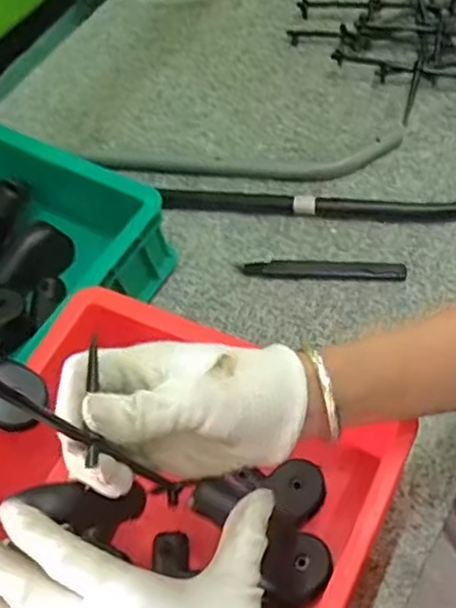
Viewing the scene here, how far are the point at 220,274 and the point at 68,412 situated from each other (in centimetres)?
29.4

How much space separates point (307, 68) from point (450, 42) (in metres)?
0.147

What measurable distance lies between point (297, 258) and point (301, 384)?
0.277 m

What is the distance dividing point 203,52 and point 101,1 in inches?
5.88

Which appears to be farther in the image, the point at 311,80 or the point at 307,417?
the point at 311,80

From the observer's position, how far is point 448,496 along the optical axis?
0.466 meters

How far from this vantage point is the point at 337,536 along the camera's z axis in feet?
1.513

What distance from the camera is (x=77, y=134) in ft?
2.398

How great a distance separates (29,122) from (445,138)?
41.7 cm

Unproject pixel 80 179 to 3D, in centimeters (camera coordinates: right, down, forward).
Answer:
(-11.7, -10.0, 59.4)

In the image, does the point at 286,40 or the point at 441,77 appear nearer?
the point at 441,77

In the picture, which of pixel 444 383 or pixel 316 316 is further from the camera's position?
pixel 316 316

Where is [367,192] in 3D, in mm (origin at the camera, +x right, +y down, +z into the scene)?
(129, -101, 621)

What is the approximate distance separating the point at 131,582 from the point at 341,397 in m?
0.138

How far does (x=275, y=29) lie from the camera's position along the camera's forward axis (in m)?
0.766

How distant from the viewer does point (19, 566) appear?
33.1 cm

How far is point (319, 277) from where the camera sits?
1.914ft

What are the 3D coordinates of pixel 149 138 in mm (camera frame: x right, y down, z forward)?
(-74, -163, 711)

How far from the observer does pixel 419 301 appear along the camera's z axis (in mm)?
556

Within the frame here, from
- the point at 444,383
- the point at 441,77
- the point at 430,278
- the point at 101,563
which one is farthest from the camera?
the point at 441,77

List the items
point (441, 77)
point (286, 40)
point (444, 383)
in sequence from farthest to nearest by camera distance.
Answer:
point (286, 40)
point (441, 77)
point (444, 383)

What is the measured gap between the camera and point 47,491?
35.9 centimetres

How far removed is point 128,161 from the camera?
0.679 m
